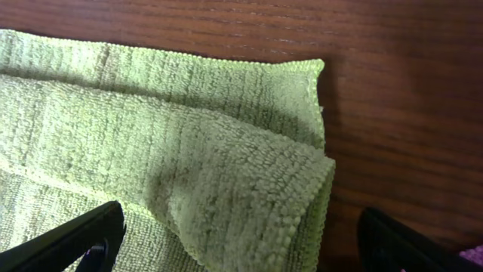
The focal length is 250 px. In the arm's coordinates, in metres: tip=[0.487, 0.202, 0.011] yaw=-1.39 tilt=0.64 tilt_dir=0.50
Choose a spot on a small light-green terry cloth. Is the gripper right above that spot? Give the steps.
Small light-green terry cloth: at (178, 133)
Where the gripper would land: (238, 224)
Gap right in the image ≈ -0.028 m
Gap up in the image ≈ 0.037 m
Image right, in the arm's axes = (cos(yaw), sin(yaw)) = (cos(-1.39), sin(-1.39)) = (0.180, -0.984)
Image up, in the arm's axes = (-sin(yaw), cos(yaw)) = (0.984, 0.180)
Move = gap right × image right + gap up × image up = -0.028 × (0.180, -0.984) + 0.037 × (0.984, 0.180) = (0.031, 0.034) m
Target = tip + move = (0.487, 0.202) + (0.031, 0.034) = (0.518, 0.236) m
Length of the move = √(0.031² + 0.034²) = 0.046 m
Lined up (within 0.02 m)? 0.046 ≥ 0.02, so no
